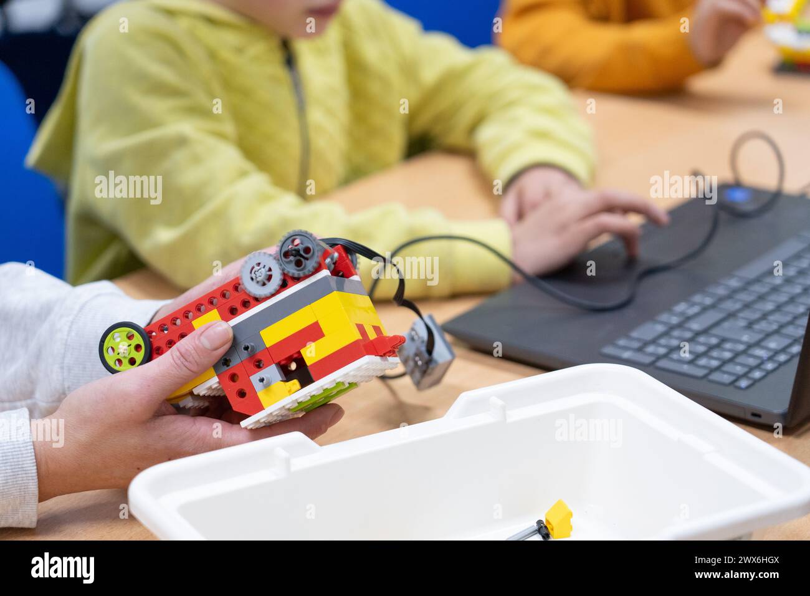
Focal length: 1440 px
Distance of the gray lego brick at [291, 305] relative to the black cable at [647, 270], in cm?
It comes to 40.3 cm.
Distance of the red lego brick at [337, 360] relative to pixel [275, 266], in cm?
It comes to 6.4 cm.
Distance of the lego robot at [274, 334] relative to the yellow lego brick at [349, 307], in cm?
It comes to 4.5 cm.
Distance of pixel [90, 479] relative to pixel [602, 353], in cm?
It comes to 35.3 cm.
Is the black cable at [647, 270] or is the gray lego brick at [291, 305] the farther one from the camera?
The more distant is the black cable.
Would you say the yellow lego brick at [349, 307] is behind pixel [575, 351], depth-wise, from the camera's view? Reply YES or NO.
NO
